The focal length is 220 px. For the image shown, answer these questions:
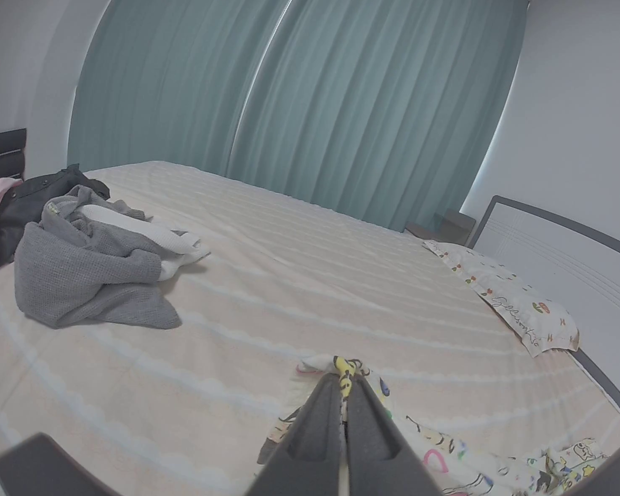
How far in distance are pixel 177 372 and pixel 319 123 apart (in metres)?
1.40

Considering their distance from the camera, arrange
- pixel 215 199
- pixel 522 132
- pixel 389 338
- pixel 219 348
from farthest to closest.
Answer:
pixel 522 132 > pixel 215 199 > pixel 389 338 > pixel 219 348

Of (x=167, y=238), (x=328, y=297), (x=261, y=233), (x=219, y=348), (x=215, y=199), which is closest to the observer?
(x=219, y=348)

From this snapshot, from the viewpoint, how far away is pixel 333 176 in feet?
4.51

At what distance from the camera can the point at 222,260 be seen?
1.313ft

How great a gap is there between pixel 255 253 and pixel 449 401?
0.43 metres

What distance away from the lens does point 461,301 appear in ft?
1.74

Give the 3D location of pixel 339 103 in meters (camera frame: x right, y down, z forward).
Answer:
(0.157, -0.877, 1.181)

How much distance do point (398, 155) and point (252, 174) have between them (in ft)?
3.12

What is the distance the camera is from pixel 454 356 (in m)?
0.30

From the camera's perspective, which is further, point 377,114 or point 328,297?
point 377,114

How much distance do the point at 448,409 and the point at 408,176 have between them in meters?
1.41

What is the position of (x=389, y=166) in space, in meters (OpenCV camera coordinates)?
(0.509, -0.544, 1.323)

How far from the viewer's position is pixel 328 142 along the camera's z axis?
4.222 ft

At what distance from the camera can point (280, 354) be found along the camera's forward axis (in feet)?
0.79

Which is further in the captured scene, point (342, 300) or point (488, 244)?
point (488, 244)

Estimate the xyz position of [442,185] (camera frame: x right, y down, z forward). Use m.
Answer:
(0.969, -0.487, 1.416)

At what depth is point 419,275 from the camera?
0.63m

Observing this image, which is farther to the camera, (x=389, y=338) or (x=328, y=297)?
(x=328, y=297)

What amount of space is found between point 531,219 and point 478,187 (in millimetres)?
597

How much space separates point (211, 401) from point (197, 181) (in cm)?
93.2

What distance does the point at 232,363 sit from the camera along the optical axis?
213 mm

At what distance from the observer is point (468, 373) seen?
268mm
